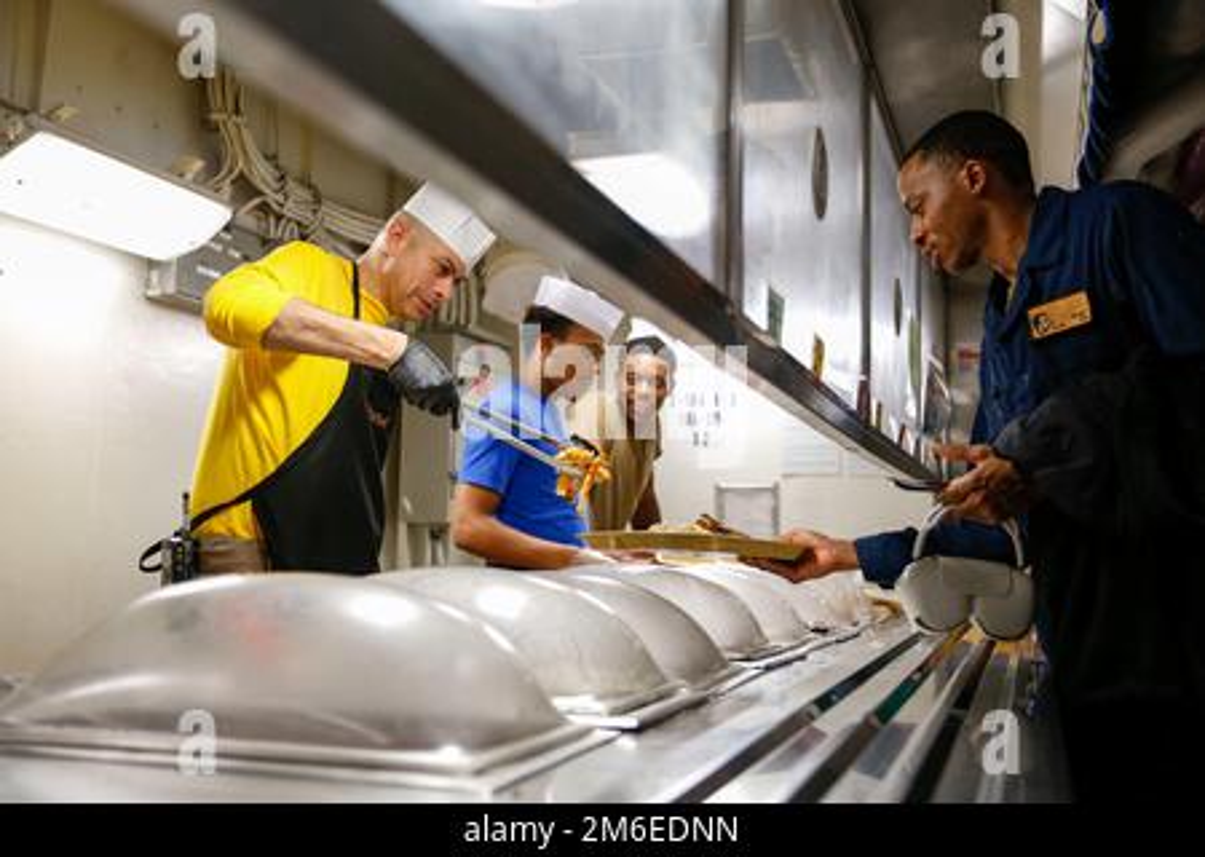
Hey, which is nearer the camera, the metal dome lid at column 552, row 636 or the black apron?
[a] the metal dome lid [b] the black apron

a

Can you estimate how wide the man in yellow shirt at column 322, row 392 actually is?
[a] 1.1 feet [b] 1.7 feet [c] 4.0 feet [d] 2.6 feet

b

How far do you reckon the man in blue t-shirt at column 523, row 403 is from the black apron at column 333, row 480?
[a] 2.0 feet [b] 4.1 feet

a

